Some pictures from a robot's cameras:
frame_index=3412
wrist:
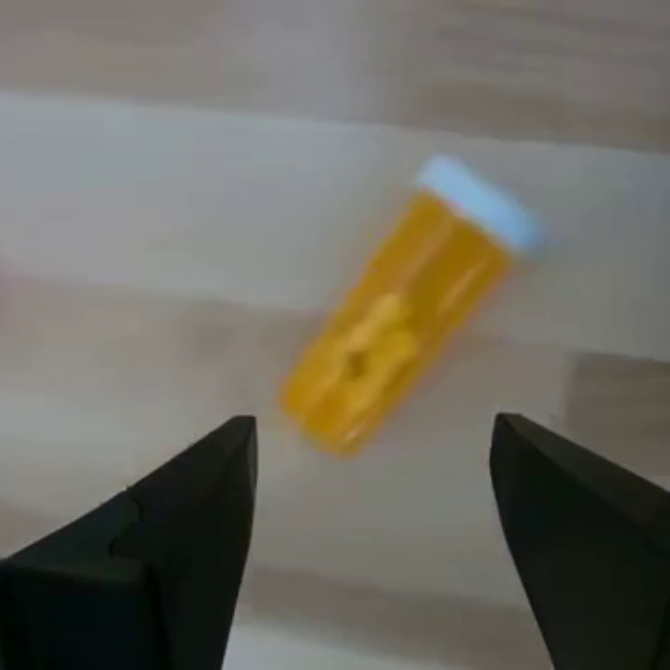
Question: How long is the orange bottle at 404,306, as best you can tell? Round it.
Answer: 7 centimetres

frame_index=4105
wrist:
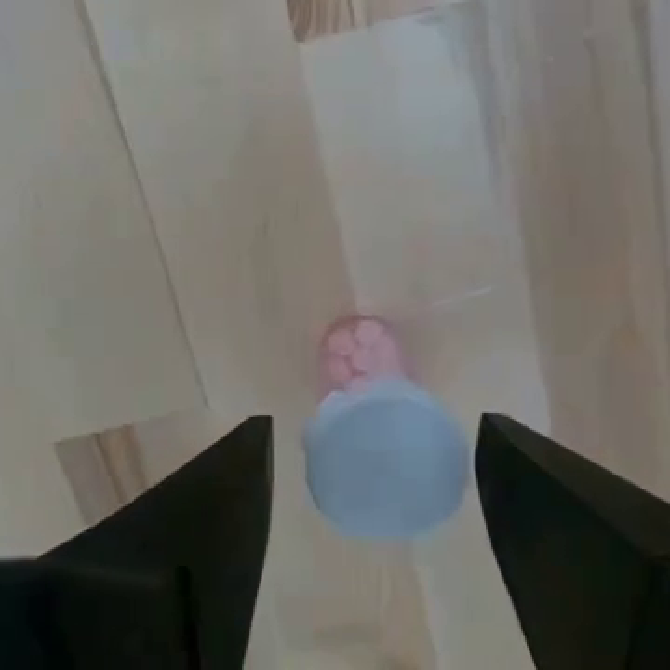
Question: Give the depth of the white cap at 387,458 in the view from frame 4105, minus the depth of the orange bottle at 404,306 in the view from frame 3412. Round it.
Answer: -4 centimetres

